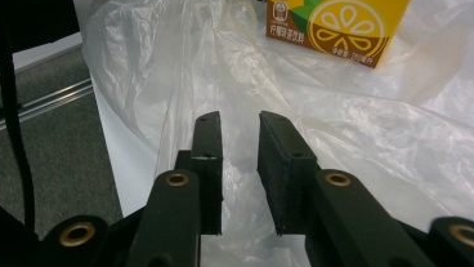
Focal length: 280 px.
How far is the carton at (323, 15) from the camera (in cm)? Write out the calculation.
Actual size ≈ 6.4 cm
Edges: (267, 15), (402, 15)
Size in the image = 402 − 267 = 135 px
Distance from the camera = focal length × actual size / size in the image = 280 × 6.4 / 135 = 13.3 cm
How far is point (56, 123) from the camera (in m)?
1.014
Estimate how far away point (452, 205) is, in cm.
9.9
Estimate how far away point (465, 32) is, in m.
0.141
